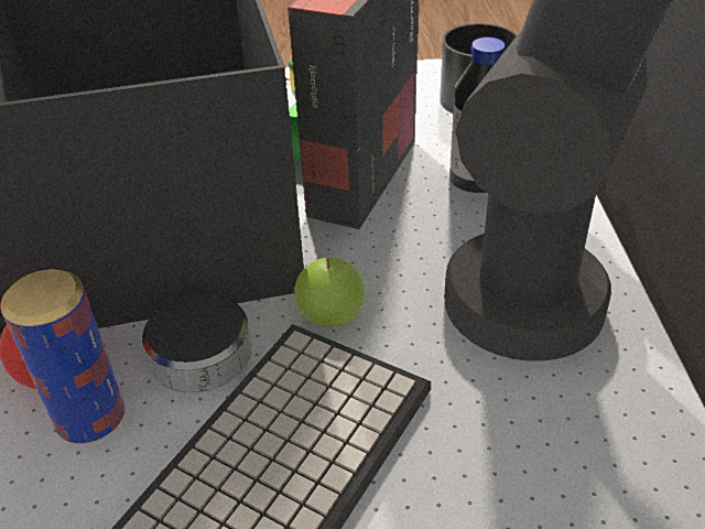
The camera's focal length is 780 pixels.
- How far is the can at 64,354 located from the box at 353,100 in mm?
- 319 millimetres
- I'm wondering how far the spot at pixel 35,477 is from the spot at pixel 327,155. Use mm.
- 365 millimetres
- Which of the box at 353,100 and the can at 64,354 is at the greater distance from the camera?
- the box
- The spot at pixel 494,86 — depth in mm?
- 499 millimetres
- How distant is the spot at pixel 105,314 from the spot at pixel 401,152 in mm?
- 358 millimetres
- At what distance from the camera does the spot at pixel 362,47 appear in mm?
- 659 millimetres
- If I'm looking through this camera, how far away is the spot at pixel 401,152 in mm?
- 841 millimetres
